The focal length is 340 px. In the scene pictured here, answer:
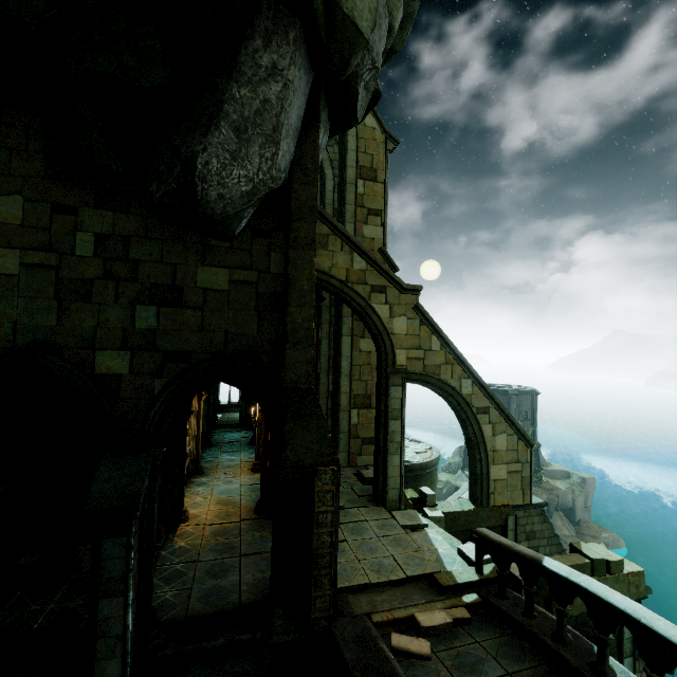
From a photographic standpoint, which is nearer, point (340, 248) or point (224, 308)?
point (224, 308)

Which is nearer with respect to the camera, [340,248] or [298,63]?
[298,63]

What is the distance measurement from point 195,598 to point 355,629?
3.35m

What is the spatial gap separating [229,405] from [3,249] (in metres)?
22.8

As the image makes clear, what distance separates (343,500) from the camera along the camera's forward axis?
11.6m

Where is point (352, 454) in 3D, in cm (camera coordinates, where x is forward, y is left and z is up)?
(1545, -65, -529)

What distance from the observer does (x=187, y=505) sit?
11.1m

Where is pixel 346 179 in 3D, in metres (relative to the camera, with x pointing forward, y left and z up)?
(15.70, -0.37, 7.38)

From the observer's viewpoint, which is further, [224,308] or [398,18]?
[398,18]

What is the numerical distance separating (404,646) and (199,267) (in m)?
7.76

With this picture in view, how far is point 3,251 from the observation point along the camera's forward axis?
215 inches

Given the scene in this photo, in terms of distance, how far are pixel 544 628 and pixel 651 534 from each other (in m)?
66.7

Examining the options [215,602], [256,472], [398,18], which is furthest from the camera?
[256,472]

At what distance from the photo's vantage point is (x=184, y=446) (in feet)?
33.2

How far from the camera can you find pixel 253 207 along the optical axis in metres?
6.06

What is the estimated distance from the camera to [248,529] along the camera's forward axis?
976 cm

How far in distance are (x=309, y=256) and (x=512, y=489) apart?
38.8 feet

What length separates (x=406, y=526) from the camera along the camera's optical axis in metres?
10.2

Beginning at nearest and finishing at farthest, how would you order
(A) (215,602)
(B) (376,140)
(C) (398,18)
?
(A) (215,602)
(C) (398,18)
(B) (376,140)

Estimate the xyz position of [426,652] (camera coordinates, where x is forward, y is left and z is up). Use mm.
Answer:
(5914, -1543, -5480)

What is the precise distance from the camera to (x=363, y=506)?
11.2 metres

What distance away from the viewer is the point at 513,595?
7.29 m

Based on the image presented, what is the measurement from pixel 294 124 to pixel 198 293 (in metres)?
3.65
